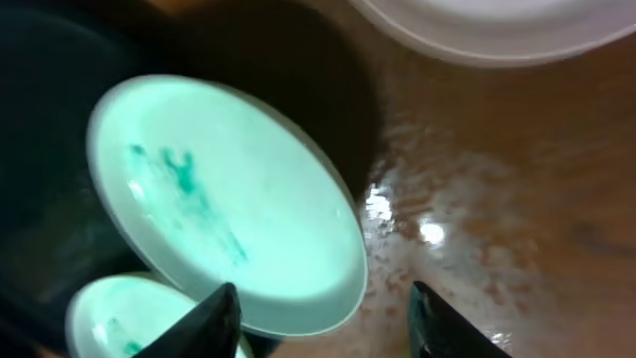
true distance pixel 125,218 to pixel 137,216 (mm): 7
which nearer pixel 529,100 vs pixel 125,218: pixel 529,100
pixel 359,335 distance from viewpoint (mm): 268
pixel 575,30-pixel 415,201 closer to camera: pixel 575,30
pixel 137,216 distance from viewpoint (mm): 229
pixel 487,315 camera depth (mm): 239
pixel 359,335 to pixel 529,100 straight line (mm): 199
